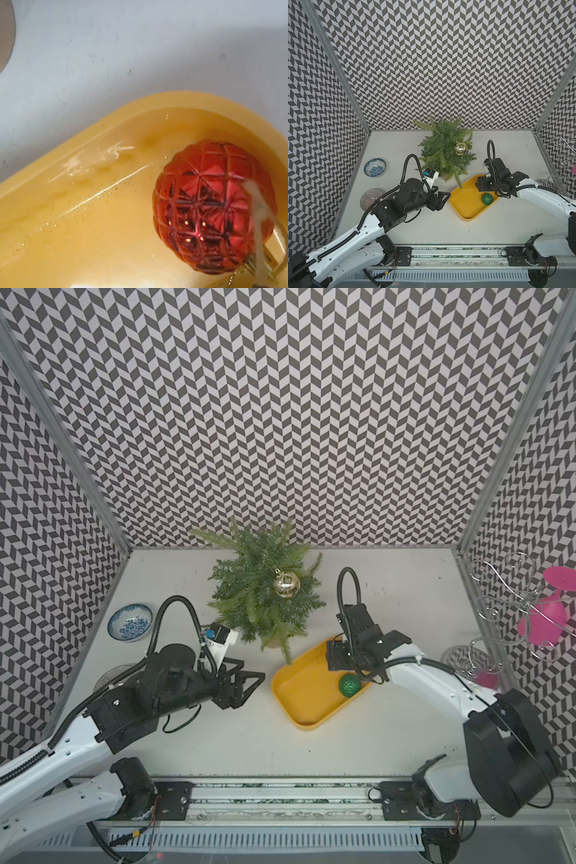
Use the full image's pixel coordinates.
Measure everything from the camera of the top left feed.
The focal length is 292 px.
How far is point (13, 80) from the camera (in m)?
0.198
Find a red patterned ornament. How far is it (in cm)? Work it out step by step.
Pixel: (212, 206)
Endpoints: (182, 260), (240, 147)
Size in the image = √((240 - 182)² + (260 - 147)²) = 127 px
Physical size ≈ 5.2 cm
Distance from the camera = focal length × physical size / size in the image = 292 × 5.2 / 127 = 12.0 cm
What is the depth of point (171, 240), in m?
0.126
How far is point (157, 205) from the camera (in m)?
0.131
